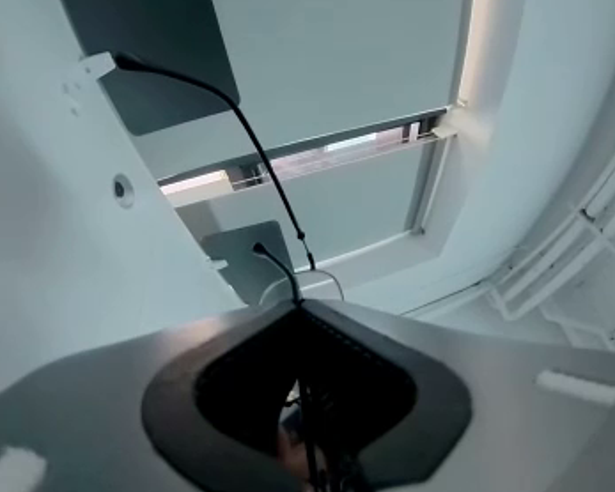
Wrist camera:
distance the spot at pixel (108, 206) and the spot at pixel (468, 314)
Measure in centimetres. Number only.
271.9
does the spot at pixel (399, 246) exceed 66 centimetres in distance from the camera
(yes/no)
Yes
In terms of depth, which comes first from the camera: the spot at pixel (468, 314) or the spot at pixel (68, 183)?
spot at pixel (68, 183)
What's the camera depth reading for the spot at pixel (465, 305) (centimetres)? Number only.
233.4
